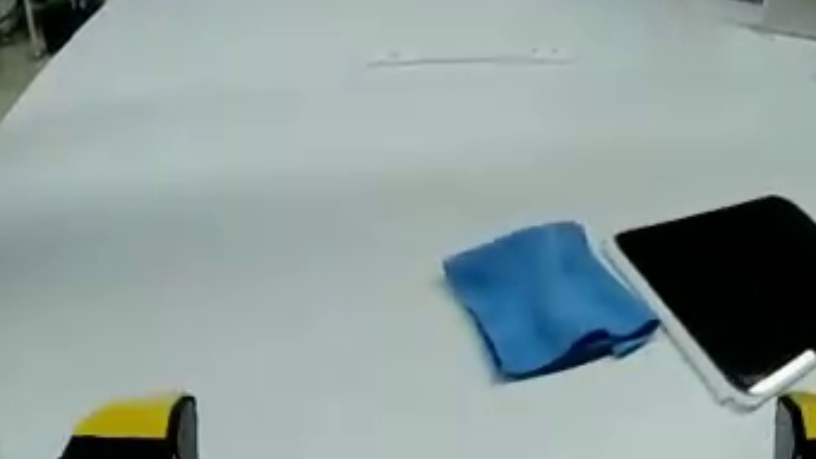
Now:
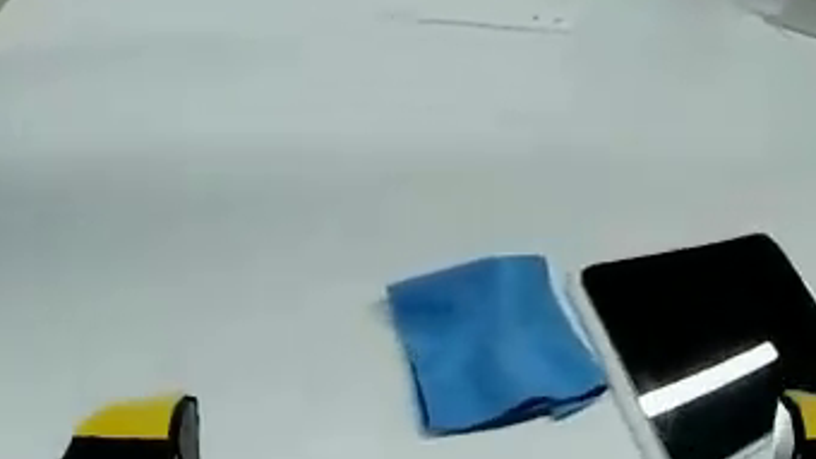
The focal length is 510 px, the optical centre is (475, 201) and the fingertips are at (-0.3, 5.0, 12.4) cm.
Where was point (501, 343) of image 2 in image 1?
[552, 297]
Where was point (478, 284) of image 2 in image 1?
[521, 252]
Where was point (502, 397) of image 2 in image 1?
[564, 338]
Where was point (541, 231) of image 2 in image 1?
[571, 211]
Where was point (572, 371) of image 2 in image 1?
[624, 311]
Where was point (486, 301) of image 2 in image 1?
[530, 266]
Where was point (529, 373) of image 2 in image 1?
[584, 317]
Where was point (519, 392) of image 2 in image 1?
[578, 331]
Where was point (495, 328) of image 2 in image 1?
[543, 286]
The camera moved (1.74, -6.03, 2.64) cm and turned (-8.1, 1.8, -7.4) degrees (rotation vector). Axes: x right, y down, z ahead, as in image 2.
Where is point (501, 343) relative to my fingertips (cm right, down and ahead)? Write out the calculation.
Match in image 1: (552, 297)
Lens distortion: small
Corrected for the turn = (552, 297) rotated by (8.1, -1.8, 7.4) degrees = (526, 232)
Shift in y = 232 − 343 = -111 px
Pixels from centre = 232 − 201 = 31 px
Depth = (focal length × move down − pixels from centre × move ahead) / shift = (510 × (-6.03) − 31 × 2.64) / (-111) = (-3075.3 − 81.84) / (-111) = -3157.14 / (-111) = 28.4 cm
Right of the camera ≈ 1.5 cm
Down from the camera ≈ 8.2 cm
Offset = (right, down, depth) − fingertips = (1.5, 8.2, 28.4) − (-0.3, 5.0, 12.4) = (1.8, 3.2, 16.0) cm
Would the fingertips close on that exact spot? no
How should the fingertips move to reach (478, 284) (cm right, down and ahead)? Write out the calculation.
Match in image 1: (521, 252)
Lens distortion: small
Corrected for the turn = (521, 252) rotated by (8.1, -1.8, 7.4) degrees = (502, 184)
Shift in y = 184 − 284 = -100 px
Pixels from centre = 184 − 201 = -17 px
Depth = (focal length × move down − pixels from centre × move ahead) / shift = (510 × (-6.03) − (-17) × 2.64) / (-100) = (-3075.3 − (-44.88)) / (-100) = -3030.42 / (-100) = 30.3 cm
Right of the camera = (x − centre x) × depth / focal length = (478 − 475) × 30.3 / 510 = 0.2 cm
Down from the camera = (y − centre y) × depth / focal length = (284 − 201) × 30.3 / 510 = 4.9 cm
Offset = (right, down, depth) − fingertips = (0.2, 4.9, 30.3) − (-0.3, 5.0, 12.4) = (0.5, -0.1, 17.9) cm
Would the fingertips close on that exact spot? no
